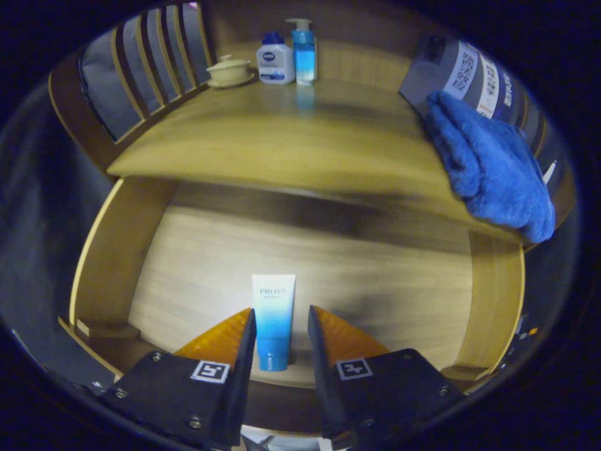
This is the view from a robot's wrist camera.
Input: Say the depth of the spot at 315,156.
A: 799 millimetres
B: 364 millimetres
C: 165 millimetres
D: 75 millimetres
Output: C
Input: Quick one: the spot at 247,153 or the spot at 248,294, which is farther out from the camera?
A: the spot at 248,294
B: the spot at 247,153
Output: A
Input: I wonder if the drawer at 203,251 is further away from the camera than the spot at 341,176.
A: No
B: Yes
Output: B
